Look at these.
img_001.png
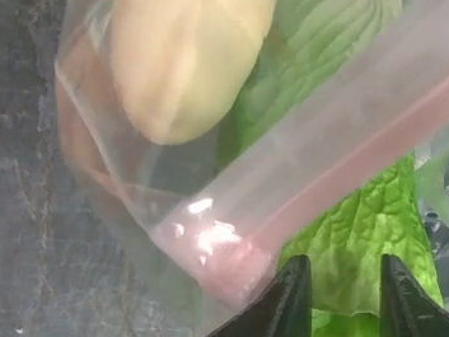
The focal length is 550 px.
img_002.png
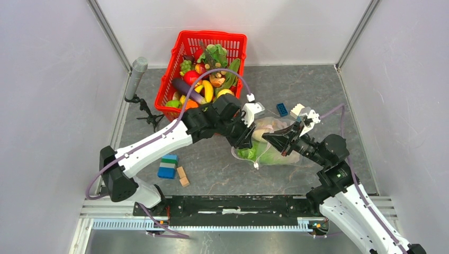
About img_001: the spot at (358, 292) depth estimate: 152 mm
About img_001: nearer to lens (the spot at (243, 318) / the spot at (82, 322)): the spot at (243, 318)
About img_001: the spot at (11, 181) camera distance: 350 mm
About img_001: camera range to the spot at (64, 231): 352 mm
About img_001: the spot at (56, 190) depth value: 351 mm
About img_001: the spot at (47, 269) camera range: 352 mm
